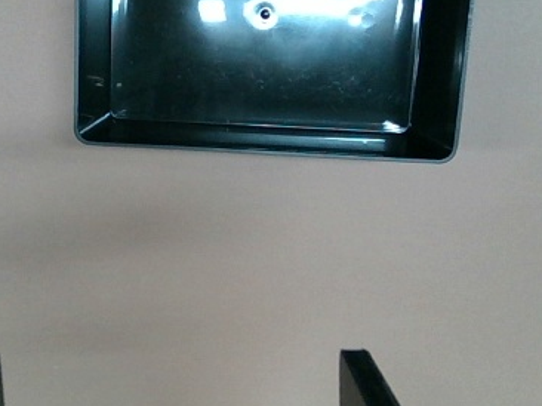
As far as I can tell, the point at 296,261 is 611 mm from the camera.
Along the camera's viewing axis, the point at 182,331 is 625 mm out.
Looking through the camera, the point at 433,245 is about 613 mm away.
The point at 341,231 appears at a camera distance of 604 mm.
Seen from the camera, the point at 43,215 lies at a depth of 584 mm.
Measured from the camera, the point at 365,205 is 598 mm away.
